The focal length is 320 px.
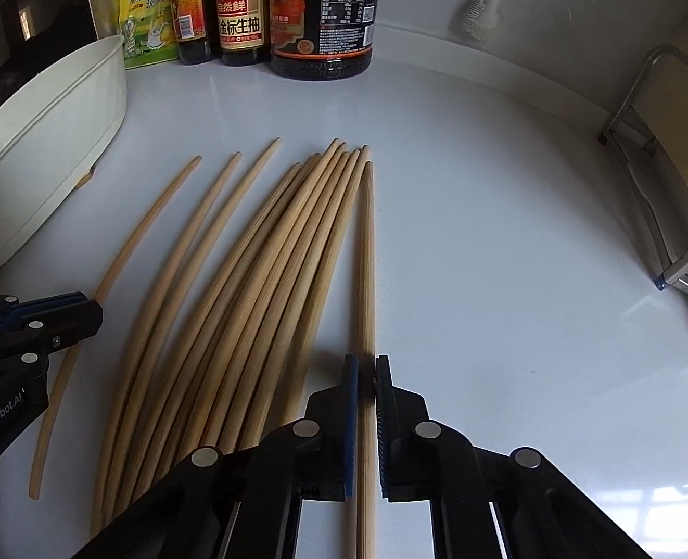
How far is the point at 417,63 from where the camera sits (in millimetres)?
293

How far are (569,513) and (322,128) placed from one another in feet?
0.797

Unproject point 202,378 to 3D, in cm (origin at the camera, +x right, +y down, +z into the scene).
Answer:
(-6.0, 4.0, 12.0)

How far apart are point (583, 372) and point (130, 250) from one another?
0.261 meters

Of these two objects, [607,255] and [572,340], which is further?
[607,255]

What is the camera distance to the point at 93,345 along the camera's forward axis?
0.412 feet

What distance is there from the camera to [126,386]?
0.114 metres

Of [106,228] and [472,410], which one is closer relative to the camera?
[472,410]

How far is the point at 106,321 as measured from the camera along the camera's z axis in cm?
13.3

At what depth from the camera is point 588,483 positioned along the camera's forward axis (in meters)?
0.100

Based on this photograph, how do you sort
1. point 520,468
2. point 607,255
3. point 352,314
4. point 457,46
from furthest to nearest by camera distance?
1. point 457,46
2. point 607,255
3. point 352,314
4. point 520,468

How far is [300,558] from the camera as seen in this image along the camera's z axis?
88 mm

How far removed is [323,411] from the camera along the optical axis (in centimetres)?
8.6

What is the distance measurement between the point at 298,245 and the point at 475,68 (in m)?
0.297

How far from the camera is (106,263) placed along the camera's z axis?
0.150 meters

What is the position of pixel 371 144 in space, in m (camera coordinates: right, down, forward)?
(0.018, -0.093, 0.207)

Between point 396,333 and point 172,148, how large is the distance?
0.678 ft

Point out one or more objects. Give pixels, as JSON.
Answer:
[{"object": "brush", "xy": [482, 12]}]
